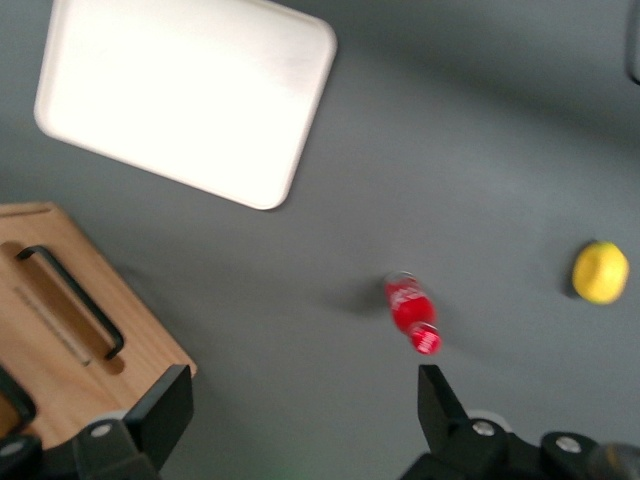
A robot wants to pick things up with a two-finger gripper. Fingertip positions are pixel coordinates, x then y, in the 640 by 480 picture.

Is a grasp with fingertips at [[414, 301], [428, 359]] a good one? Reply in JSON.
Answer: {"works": true}

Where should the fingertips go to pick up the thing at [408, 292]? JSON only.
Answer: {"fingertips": [[405, 353], [437, 306]]}

